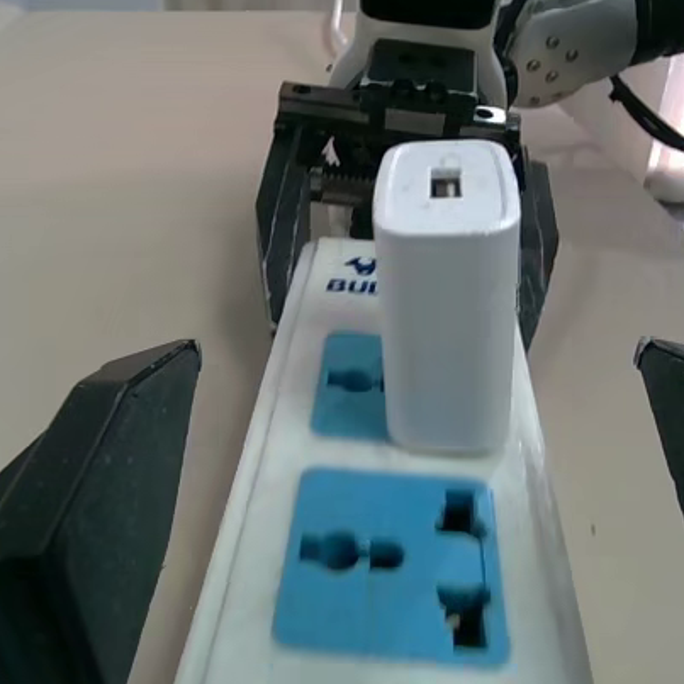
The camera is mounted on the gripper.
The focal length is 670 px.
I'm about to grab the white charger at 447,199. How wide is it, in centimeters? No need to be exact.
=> I'd put it at 2 cm.
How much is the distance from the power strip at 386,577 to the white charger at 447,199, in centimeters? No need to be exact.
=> approx 6 cm
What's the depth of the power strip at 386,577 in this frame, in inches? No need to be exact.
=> Estimated at 4 in.
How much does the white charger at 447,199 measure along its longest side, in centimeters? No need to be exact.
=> It measures roughly 6 cm.
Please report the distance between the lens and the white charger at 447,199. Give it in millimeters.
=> 109 mm or so.
